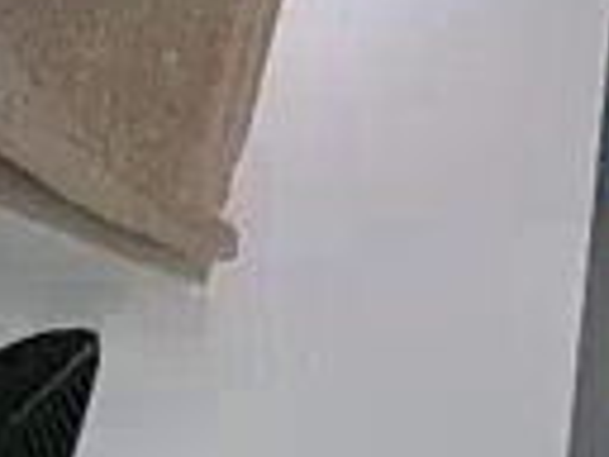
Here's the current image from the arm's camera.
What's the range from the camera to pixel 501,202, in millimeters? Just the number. 439
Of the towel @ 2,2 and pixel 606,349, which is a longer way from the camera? pixel 606,349
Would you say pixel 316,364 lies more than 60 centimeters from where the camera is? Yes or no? No.
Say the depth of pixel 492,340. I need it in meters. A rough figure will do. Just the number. 0.42
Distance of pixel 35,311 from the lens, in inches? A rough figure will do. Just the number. 11
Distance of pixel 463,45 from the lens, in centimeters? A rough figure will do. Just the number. 44
